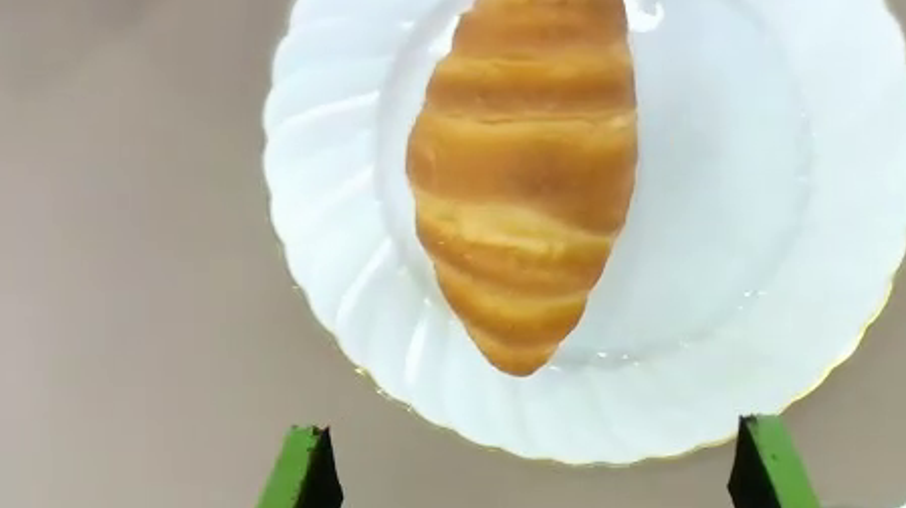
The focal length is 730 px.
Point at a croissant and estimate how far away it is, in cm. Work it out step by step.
Pixel: (521, 150)
Edges: (425, 104), (632, 179)
Size in pixels = √((632 − 425)² + (179 − 104)²) = 220 px
True size ≈ 6.3 cm
Depth = focal length × true size / size in pixels = 730 × 6.3 / 220 = 20.9 cm
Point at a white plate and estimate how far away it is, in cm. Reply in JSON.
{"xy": [763, 244], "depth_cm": 23.7}
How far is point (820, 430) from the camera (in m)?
0.27
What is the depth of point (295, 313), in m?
0.28
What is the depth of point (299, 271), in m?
0.26
